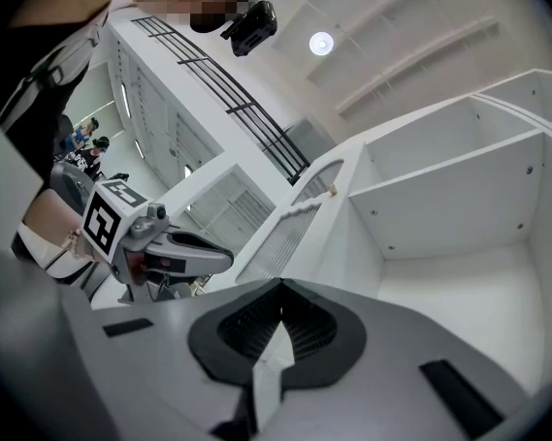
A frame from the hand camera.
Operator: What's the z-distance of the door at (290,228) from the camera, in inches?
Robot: 15 in
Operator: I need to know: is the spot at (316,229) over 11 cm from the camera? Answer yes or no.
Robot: yes
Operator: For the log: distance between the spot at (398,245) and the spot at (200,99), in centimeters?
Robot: 258 cm
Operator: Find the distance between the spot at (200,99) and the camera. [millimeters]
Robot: 1578 mm
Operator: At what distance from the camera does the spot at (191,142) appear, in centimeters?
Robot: 249 cm
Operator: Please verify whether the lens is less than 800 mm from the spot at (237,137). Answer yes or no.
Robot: no
